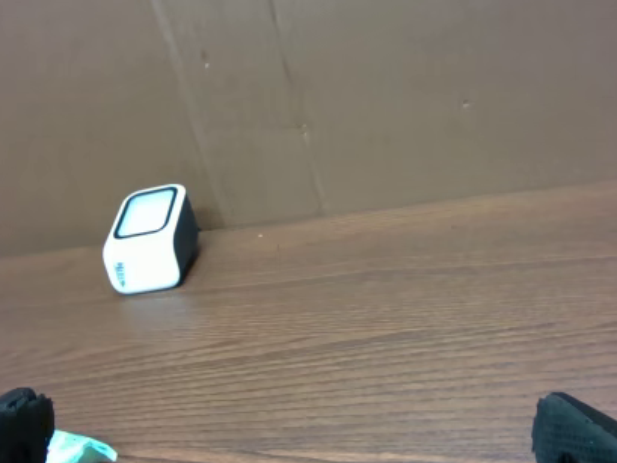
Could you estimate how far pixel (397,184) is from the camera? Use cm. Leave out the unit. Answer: 61.9
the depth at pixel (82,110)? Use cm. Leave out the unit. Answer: 67.4
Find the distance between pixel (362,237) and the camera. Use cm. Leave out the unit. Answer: 57.4
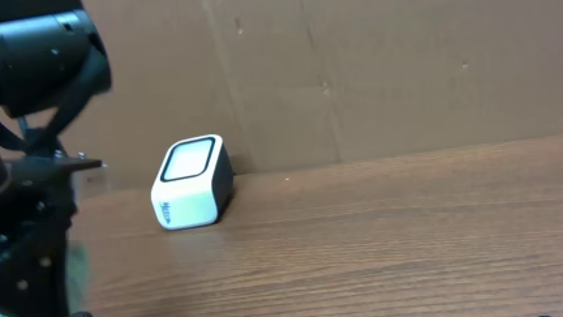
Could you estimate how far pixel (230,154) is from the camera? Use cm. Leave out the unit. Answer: 71.8
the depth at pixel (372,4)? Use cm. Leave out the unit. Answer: 54.7
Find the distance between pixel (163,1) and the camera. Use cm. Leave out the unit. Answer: 64.0
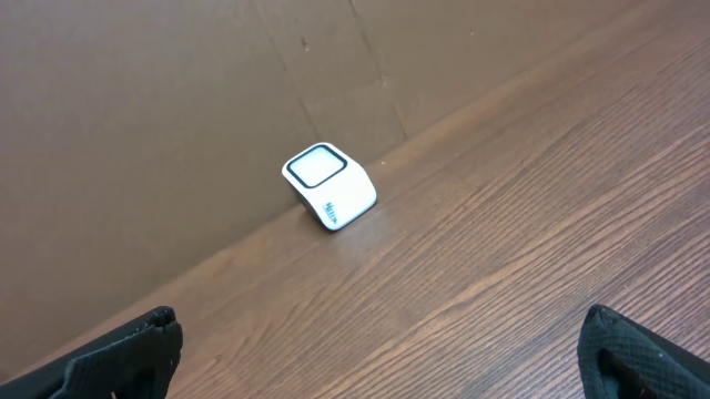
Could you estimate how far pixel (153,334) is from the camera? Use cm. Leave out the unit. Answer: 8.6
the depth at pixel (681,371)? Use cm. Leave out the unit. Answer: 6.2
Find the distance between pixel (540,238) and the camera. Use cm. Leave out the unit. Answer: 33.2
